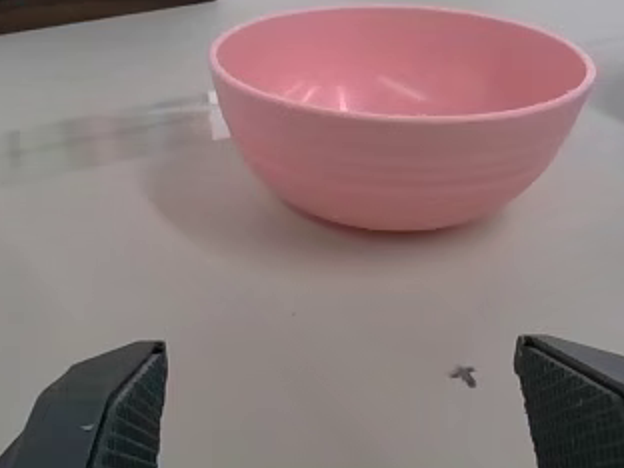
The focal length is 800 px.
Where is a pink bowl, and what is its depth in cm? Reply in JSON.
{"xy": [389, 119], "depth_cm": 23.1}
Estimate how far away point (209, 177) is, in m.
0.327
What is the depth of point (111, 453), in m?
0.075
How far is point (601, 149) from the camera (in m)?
0.348
